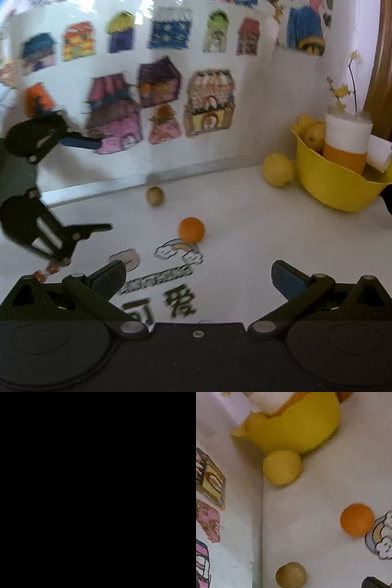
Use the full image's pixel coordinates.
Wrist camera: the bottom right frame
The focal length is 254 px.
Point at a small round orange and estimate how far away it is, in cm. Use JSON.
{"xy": [357, 520], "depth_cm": 22.8}
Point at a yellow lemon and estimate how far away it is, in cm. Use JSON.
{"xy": [281, 467], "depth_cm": 37.9}
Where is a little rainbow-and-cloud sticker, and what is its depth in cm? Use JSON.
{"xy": [379, 536], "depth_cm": 22.5}
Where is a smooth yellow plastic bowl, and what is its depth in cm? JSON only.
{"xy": [305, 424], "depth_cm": 38.0}
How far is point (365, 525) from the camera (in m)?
0.227
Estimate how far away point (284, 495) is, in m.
0.385
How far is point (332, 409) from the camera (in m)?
0.399
